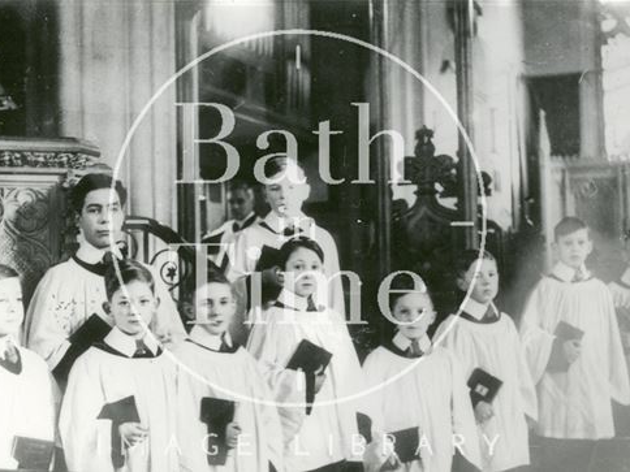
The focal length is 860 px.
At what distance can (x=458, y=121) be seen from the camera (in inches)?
101

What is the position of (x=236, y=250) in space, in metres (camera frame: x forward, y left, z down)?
(2.60, 0.24, 0.04)

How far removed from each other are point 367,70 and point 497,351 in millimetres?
921

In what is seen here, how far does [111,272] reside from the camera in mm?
2626

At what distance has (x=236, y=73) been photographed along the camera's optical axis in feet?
8.61

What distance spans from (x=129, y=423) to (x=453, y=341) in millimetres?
993

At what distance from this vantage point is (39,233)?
267cm

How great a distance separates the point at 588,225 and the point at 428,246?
473mm

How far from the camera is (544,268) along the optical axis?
8.33ft

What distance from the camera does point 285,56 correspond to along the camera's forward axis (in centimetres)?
261

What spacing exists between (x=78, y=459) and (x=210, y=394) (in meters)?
0.45

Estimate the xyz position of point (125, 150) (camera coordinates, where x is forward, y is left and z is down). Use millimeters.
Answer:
(2644, 588, -267)

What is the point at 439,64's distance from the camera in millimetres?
2571

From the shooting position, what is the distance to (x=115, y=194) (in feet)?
8.67

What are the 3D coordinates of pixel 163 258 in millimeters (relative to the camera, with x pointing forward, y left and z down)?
(2625, 467, 68)

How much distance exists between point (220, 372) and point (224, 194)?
54cm

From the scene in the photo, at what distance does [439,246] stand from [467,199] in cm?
17

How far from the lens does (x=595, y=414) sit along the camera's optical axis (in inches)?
99.4
